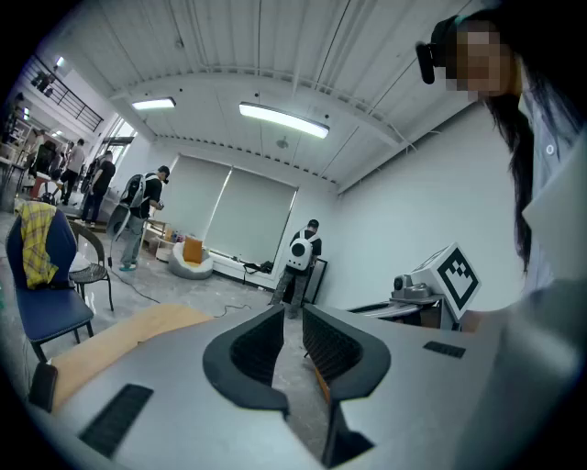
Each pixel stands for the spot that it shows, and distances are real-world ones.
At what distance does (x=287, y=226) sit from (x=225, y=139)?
96.77 inches

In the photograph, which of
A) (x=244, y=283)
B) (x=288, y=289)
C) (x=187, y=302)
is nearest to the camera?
(x=187, y=302)

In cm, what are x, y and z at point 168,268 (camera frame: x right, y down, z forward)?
(-223.9, 55.7, 193.5)

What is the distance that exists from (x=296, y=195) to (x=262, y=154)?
123.5cm

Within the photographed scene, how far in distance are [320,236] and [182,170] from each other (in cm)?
391.1

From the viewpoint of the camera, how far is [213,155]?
2846 millimetres

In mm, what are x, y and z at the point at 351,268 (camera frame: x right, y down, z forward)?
(878, 475, 1986)

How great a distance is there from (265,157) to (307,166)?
3.403 feet

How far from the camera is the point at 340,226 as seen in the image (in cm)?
277.0

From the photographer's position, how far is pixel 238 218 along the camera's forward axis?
9.876 feet

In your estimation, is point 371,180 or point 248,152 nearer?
point 371,180

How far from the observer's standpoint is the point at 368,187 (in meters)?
2.159

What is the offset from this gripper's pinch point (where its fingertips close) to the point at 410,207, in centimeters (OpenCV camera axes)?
(126.8, -38.6, 112.6)

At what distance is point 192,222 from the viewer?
281.3 cm

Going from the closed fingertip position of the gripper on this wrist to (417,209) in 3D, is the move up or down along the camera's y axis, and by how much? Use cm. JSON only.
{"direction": "up", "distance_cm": 33.9}

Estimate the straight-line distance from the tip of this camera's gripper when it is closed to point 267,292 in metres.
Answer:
2.948

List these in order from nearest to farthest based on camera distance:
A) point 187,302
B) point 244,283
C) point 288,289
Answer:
point 187,302, point 288,289, point 244,283

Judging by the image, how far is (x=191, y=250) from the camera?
230.7cm

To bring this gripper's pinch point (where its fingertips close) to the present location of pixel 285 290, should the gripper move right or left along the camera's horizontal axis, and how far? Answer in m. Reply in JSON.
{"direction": "left", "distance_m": 0.139}

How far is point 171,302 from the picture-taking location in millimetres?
1208

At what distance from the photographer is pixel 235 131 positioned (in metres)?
2.238

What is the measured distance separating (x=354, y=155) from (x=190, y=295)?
332.6 centimetres

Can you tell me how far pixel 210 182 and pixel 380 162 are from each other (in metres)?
3.539

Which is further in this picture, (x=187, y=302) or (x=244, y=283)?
(x=244, y=283)

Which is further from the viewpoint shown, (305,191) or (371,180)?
(305,191)

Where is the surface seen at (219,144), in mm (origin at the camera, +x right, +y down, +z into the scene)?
(-1814, -2269, 2769)

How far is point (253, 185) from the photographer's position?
10.135 feet
